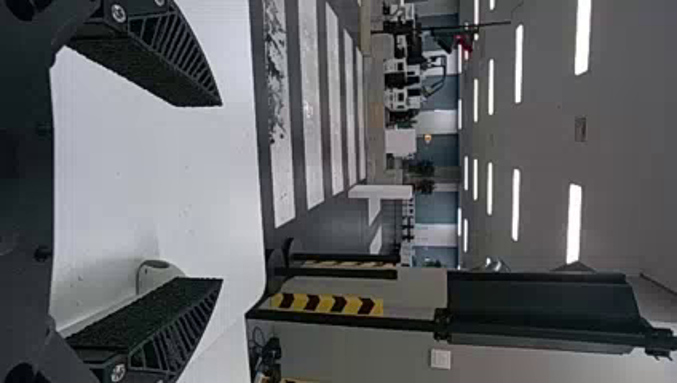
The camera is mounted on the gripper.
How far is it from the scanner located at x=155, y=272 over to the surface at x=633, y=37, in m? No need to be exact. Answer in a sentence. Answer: I get 3.7 m.
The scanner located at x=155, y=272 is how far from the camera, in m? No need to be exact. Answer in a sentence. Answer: It's 0.4 m away.
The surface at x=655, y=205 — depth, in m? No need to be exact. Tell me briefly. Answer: Close to 2.5 m.
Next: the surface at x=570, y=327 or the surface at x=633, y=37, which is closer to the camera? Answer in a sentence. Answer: That's the surface at x=570, y=327.
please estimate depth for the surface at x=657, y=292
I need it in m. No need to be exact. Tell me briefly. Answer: About 2.3 m.
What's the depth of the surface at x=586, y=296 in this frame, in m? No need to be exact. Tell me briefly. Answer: About 1.4 m.
